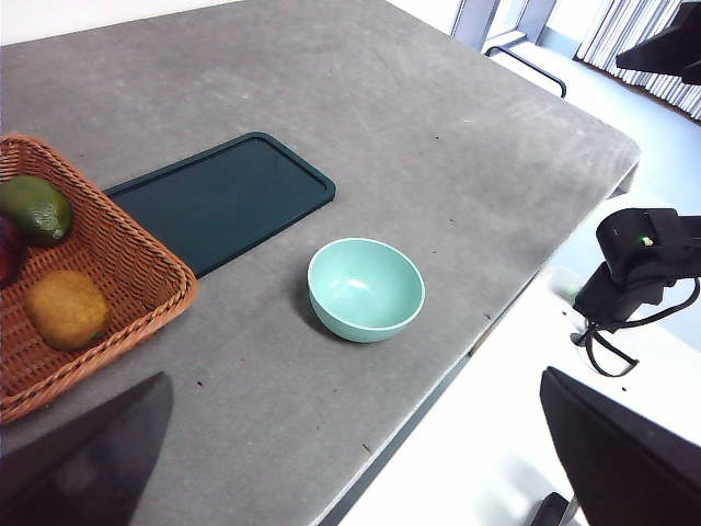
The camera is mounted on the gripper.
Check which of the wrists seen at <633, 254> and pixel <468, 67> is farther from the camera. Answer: Pixel <468, 67>
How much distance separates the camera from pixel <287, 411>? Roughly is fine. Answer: 445 millimetres
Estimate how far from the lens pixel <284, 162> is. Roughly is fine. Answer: 685 millimetres
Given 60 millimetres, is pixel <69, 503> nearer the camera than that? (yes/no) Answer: No
